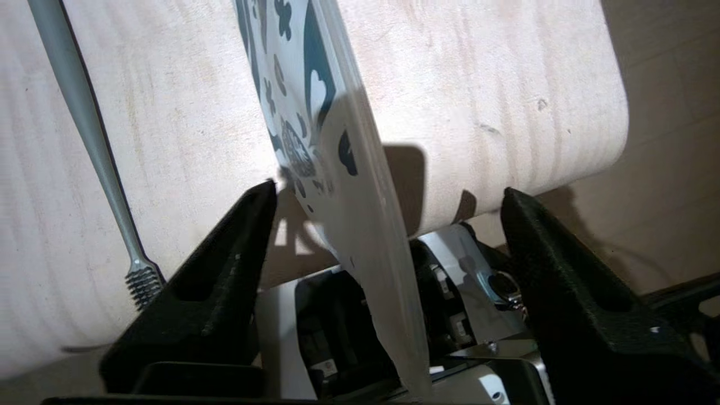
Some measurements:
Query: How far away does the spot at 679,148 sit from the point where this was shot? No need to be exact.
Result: 95 cm, roughly.
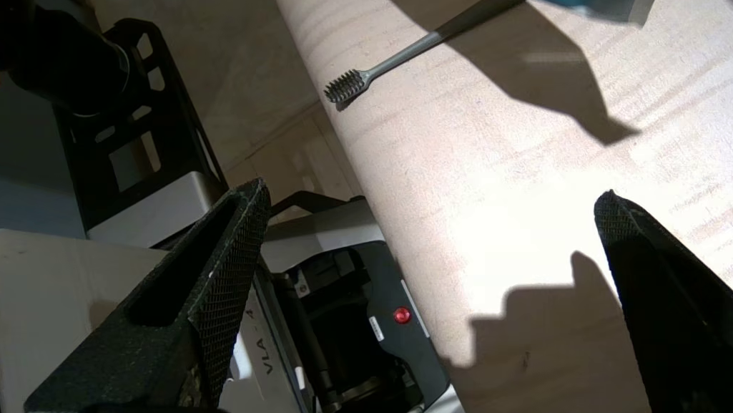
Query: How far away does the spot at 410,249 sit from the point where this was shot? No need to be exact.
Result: 25 cm, roughly.
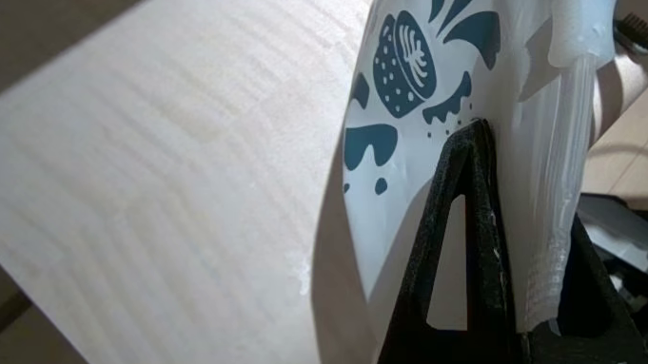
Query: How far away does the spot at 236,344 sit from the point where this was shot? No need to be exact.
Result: 28 cm, roughly.
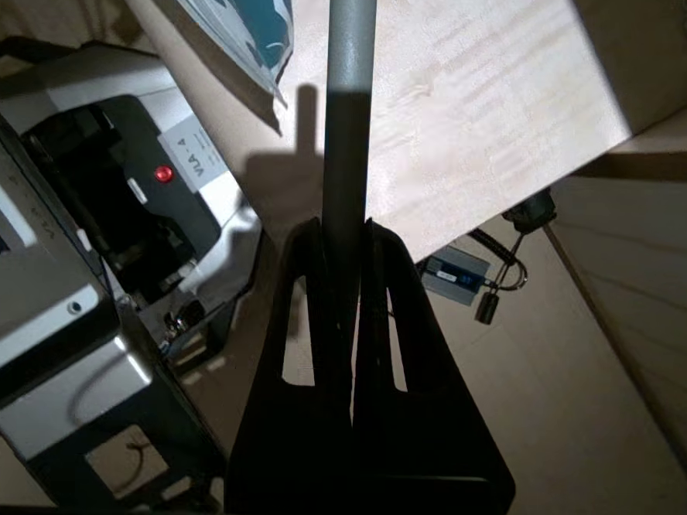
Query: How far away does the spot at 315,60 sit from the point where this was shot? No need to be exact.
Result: 27 cm, roughly.
